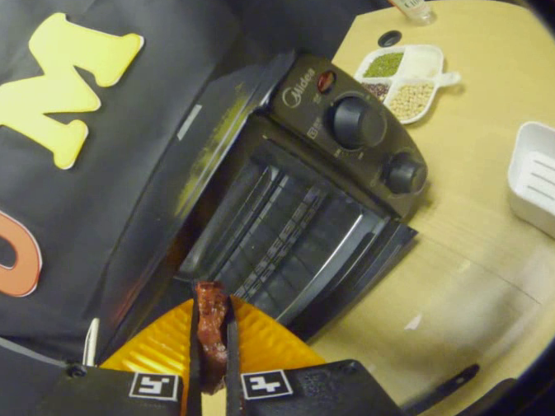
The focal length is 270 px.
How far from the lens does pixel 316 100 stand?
139mm

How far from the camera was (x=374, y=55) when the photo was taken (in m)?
0.367

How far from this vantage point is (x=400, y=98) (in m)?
0.291

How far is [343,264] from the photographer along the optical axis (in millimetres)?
237

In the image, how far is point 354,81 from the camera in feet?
0.478

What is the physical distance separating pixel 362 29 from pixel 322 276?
603 mm

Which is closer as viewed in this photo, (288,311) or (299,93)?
(299,93)

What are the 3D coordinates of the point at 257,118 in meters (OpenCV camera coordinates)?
(-0.009, -0.054, 0.134)

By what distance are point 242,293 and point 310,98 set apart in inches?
10.05

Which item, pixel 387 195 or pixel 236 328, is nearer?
pixel 236 328

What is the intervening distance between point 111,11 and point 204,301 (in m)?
0.614

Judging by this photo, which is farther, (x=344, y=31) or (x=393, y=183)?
(x=344, y=31)

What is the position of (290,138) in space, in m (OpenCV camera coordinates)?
(0.009, -0.045, 0.149)

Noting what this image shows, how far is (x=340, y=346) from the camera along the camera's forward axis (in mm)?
224

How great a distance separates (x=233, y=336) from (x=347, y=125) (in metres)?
0.138

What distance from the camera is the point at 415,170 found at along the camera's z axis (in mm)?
178

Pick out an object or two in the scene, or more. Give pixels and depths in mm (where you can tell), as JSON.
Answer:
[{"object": "small dark disc", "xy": [389, 38], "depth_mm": 361}, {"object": "black toaster oven", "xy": [256, 167]}, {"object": "wooden table", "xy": [486, 291]}, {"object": "wire rack", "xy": [280, 221]}]

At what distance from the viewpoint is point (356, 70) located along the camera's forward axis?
40.4 centimetres
